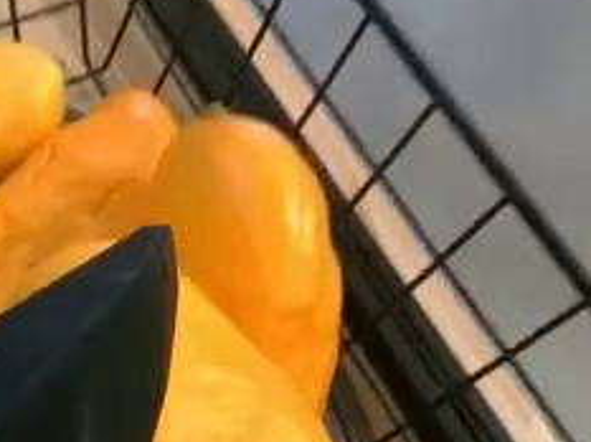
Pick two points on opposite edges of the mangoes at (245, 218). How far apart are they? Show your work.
Physical span ≈ 7.0 cm
Edges: (174, 142), (342, 322)
Span in the image = √((342 − 174)² + (322 − 142)²) = 246 px
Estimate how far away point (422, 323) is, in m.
0.29
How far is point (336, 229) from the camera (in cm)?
30.0
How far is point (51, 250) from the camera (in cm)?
23.1
